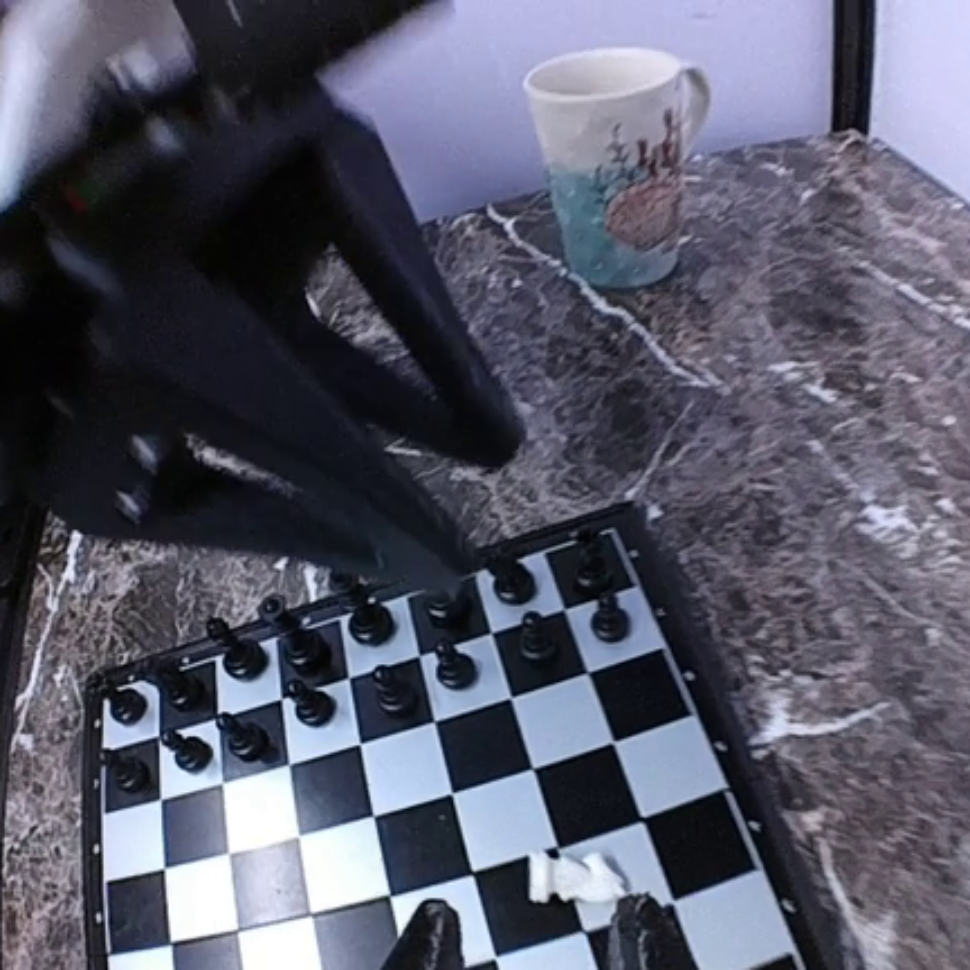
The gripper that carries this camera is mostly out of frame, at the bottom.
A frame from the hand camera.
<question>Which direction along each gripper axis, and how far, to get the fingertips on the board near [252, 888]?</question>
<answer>left: 0.11 m, down: 0.15 m, forward: 0.12 m</answer>
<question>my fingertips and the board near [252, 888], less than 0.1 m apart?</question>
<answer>no</answer>
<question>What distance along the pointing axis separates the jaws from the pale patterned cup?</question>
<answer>0.38 m</answer>
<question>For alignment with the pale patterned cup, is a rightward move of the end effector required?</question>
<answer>yes</answer>
